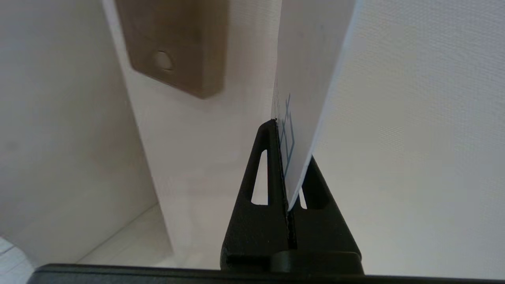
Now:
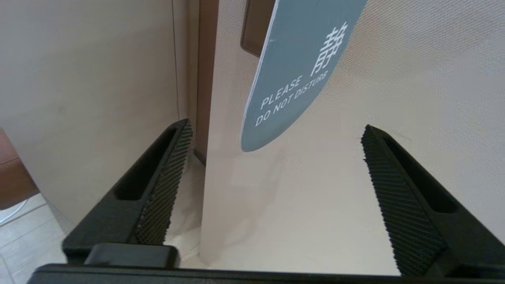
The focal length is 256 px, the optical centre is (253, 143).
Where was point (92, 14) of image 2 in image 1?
[32, 51]
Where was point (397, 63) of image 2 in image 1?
[272, 72]
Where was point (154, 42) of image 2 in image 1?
[106, 72]
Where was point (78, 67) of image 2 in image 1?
[25, 104]
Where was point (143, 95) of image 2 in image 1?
[104, 124]
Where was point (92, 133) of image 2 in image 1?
[53, 168]
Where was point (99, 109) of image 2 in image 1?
[57, 143]
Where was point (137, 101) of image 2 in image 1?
[98, 131]
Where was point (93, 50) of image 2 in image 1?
[39, 85]
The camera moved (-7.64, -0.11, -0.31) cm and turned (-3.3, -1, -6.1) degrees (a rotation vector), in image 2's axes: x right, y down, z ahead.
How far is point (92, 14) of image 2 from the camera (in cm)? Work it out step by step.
In image 1: (32, 51)
Lens distortion: small
With the camera's turn undone = (32, 51) rotated by (3.3, 1, 6.1) degrees = (46, 12)
Disparity in x = 46 − 92 = -46 px
Pixels from centre = 46 − 253 = -207 px
Depth = (focal length × move right − pixels from centre × move ahead) / disparity = (256 × (-7.64) − (-207) × (-0.31)) / (-46) = (-1955.84 − 64.17) / (-46) = -2020.01 / (-46) = 43.9 cm
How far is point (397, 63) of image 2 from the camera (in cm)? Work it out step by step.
In image 1: (272, 72)
Lens distortion: small
With the camera's turn undone = (272, 72) rotated by (3.3, 1, 6.1) degrees = (285, 58)
Disparity in x = 285 − 397 = -112 px
Pixels from centre = 285 − 253 = 32 px
Depth = (focal length × move right − pixels from centre × move ahead) / disparity = (256 × (-7.64) − 32 × (-0.31)) / (-112) = (-1955.84 − (-9.92)) / (-112) = -1945.92 / (-112) = 17.4 cm
